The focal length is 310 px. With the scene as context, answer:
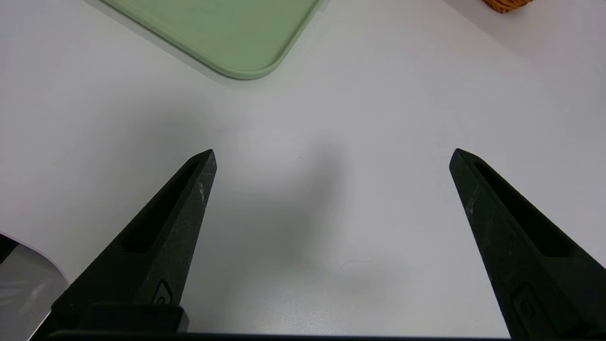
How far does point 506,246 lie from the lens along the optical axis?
8.1cm

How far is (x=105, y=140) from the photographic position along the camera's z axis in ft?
0.600

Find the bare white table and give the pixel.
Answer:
[332,94]

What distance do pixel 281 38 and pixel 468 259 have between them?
228mm

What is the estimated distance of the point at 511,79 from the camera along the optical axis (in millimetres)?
317

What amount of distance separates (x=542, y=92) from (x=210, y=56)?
0.343 meters

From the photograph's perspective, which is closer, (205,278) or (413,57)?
(205,278)

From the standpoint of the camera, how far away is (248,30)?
9.09 inches

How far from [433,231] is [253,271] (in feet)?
0.463

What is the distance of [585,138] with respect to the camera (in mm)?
331

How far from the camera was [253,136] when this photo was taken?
21.3 cm

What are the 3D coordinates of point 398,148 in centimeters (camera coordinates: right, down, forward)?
(7.5, -2.0, 24.9)

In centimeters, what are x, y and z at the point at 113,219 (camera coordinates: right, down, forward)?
(-10.9, 2.6, 17.3)

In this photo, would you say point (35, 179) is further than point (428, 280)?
No

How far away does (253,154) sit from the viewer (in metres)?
0.209

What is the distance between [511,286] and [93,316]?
9.5 cm

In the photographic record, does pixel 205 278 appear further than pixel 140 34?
No

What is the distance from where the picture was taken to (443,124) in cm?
27.1
